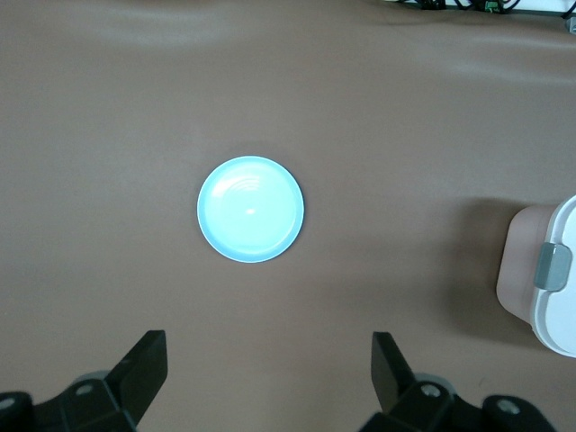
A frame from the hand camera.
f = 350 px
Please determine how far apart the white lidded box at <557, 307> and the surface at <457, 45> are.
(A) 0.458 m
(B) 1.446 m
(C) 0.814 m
A
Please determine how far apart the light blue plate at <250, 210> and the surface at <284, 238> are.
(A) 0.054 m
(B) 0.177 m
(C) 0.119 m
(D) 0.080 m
D
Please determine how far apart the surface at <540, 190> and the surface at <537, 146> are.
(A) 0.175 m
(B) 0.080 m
B
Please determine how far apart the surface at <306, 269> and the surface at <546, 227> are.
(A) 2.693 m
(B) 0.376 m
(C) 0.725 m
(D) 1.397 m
B
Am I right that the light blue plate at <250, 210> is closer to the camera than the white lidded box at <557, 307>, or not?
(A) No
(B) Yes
A
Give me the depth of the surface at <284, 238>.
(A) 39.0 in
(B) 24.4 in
B
